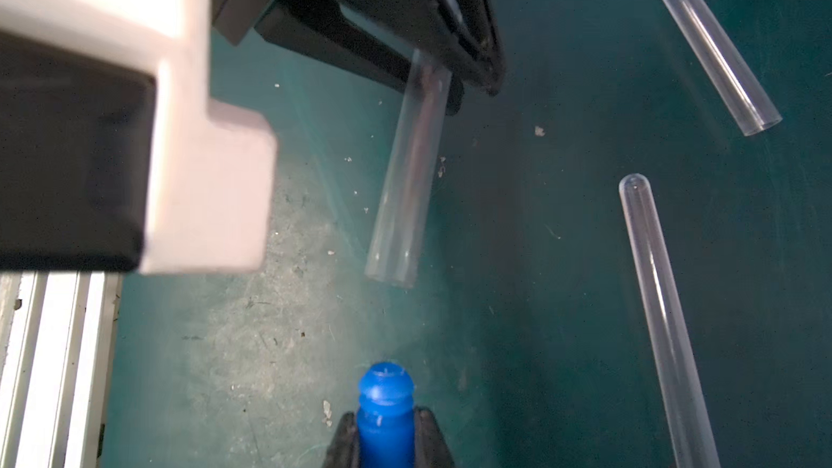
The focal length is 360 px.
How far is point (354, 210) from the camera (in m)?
0.215
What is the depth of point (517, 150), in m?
0.213
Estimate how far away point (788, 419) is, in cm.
16.5
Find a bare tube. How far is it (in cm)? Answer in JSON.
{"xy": [742, 93], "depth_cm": 20.7}
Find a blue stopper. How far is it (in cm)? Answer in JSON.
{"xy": [383, 415], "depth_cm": 8.7}
